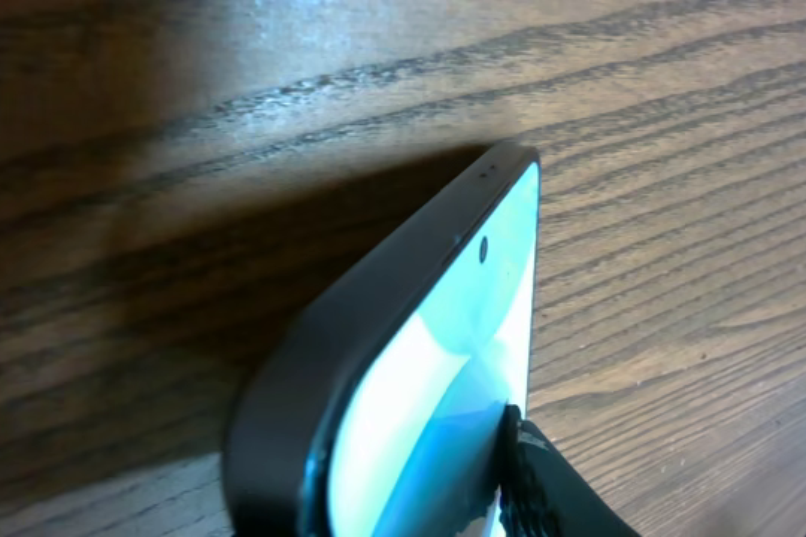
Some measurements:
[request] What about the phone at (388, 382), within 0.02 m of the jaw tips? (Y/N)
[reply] N
